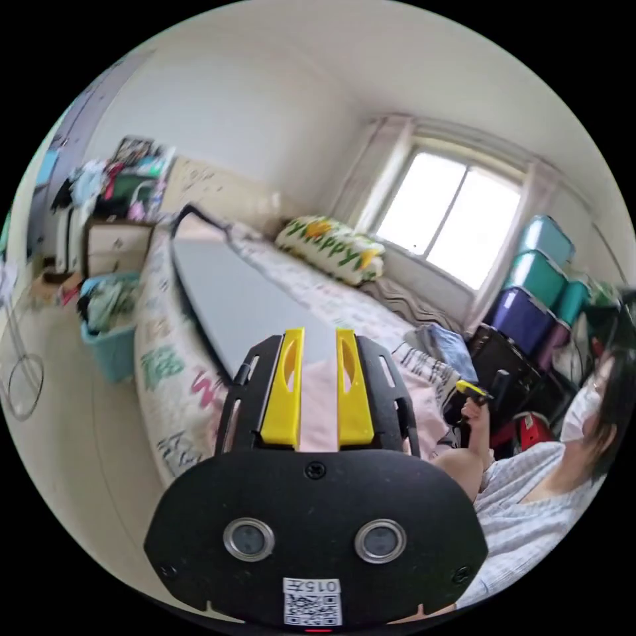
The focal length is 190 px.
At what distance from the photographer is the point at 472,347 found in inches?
55.78

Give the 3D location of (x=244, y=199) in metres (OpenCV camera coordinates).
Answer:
(-1.038, -1.692, 2.047)

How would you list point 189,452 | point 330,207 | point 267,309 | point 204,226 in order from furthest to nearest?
point 330,207
point 204,226
point 267,309
point 189,452

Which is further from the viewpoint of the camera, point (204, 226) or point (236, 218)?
point (236, 218)

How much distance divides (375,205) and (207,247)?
2.531 m

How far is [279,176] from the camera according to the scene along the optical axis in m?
2.202

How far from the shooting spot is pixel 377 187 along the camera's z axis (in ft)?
7.535

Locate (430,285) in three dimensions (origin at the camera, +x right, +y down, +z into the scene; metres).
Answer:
(1.438, -0.519, 2.168)

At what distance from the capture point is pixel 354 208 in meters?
2.505

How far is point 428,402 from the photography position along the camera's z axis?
57.0 centimetres

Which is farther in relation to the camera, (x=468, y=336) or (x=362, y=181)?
(x=362, y=181)

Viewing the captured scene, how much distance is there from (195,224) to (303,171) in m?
2.052

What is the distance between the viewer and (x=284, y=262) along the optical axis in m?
1.813

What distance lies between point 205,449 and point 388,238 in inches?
123.96

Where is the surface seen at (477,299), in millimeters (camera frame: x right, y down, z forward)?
(1799, -292, 1664)

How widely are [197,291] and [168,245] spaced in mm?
752

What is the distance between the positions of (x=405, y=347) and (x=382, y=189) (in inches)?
104.09

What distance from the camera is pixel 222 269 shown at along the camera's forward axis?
995mm

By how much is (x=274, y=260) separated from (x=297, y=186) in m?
1.775

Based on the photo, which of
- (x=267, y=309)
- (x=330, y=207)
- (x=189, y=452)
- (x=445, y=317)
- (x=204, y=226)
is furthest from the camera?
(x=330, y=207)

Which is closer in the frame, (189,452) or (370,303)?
(189,452)

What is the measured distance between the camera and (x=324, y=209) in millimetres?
2833

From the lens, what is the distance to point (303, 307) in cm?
100.3
